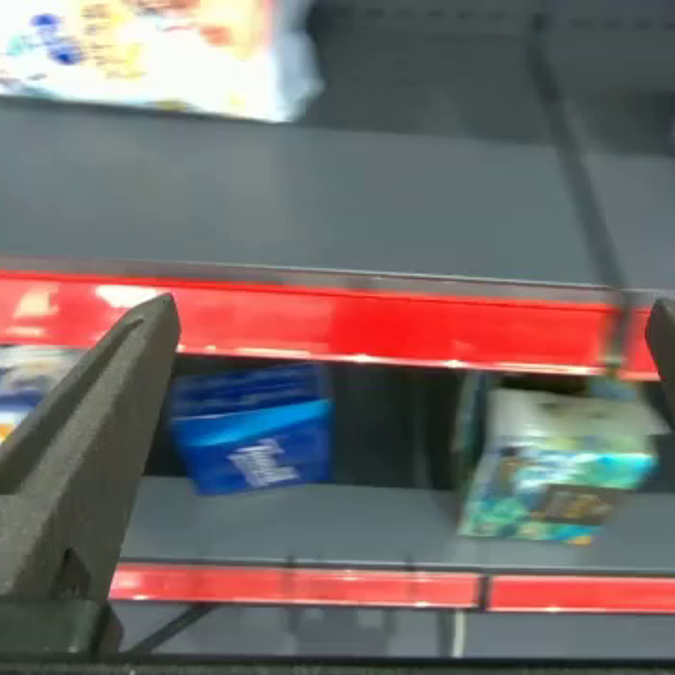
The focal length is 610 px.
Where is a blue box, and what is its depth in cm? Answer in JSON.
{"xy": [246, 415], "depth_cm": 57.2}
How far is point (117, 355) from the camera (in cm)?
10.5
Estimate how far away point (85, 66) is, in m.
0.377
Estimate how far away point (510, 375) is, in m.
0.535
